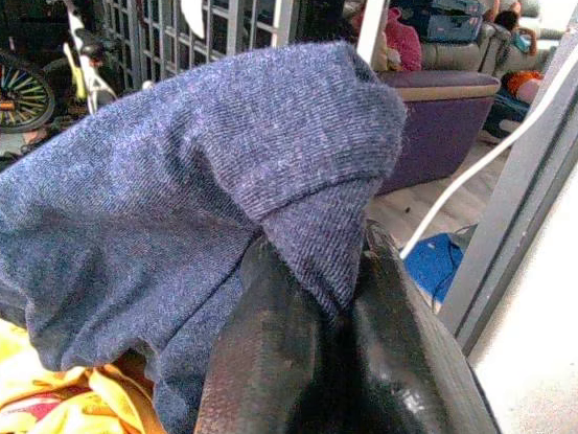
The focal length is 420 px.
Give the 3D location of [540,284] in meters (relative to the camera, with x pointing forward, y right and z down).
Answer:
(0.697, 0.413, 0.112)

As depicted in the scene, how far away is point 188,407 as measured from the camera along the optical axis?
0.362 feet

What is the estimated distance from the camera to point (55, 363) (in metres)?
0.175

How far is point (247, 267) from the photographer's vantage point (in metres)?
0.082

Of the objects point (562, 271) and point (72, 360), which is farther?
point (562, 271)

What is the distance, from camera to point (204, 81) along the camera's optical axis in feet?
0.248

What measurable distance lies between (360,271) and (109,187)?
0.054m

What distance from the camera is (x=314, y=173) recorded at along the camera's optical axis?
0.204 ft

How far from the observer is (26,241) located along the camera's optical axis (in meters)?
0.115

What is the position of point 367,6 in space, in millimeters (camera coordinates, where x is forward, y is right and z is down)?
(933, 172, -464)

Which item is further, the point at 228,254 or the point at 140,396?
the point at 140,396

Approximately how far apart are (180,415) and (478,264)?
2.314 ft

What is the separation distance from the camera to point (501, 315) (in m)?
0.764

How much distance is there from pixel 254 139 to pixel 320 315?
0.029 meters

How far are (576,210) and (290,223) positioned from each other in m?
0.706

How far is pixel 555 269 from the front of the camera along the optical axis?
67.2cm

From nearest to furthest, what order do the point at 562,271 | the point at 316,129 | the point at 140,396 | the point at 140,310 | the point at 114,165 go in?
the point at 316,129
the point at 114,165
the point at 140,310
the point at 140,396
the point at 562,271

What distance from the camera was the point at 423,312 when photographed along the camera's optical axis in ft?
0.210

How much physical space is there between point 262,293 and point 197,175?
0.086 feet

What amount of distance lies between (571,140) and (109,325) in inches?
25.05

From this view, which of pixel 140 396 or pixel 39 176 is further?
pixel 140 396

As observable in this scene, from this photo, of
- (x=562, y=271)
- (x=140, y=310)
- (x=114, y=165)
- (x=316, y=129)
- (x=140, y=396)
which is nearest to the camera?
(x=316, y=129)

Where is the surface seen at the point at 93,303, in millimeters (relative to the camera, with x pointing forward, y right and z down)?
(137, -64, 28)
